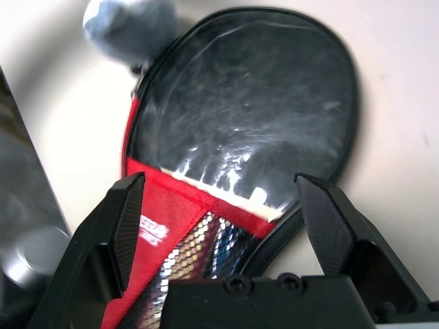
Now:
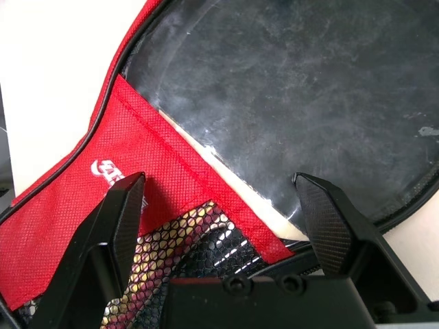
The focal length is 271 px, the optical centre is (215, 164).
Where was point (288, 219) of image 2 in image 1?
[271, 207]
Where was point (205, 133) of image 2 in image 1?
[191, 170]
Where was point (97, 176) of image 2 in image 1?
hidden
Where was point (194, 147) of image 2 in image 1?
[188, 182]
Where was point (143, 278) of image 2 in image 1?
hidden
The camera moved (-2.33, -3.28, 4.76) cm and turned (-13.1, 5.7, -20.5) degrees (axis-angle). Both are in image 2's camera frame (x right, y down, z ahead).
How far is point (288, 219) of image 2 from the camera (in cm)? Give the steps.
Same point in image 1: (271, 207)
Lens distortion: small
Without the rotation = (271, 207) rotated by (13.1, -5.7, 20.5) degrees = (236, 157)
Parallax in y = 157 − 219 = -62 px
Pixels from centre = 157 − 164 = -7 px
Depth = (focal length × move down − pixels from centre × move ahead) ÷ parallax = (271 × (-3.28) − (-7) × 4.76) ÷ (-62) = (-888.88 − (-33.32)) ÷ (-62) = -855.56 ÷ (-62) = 13.8 cm
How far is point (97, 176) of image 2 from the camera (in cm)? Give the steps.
Same point in image 1: hidden, so can't triangulate
Estimated depth ≈ 15.3 cm
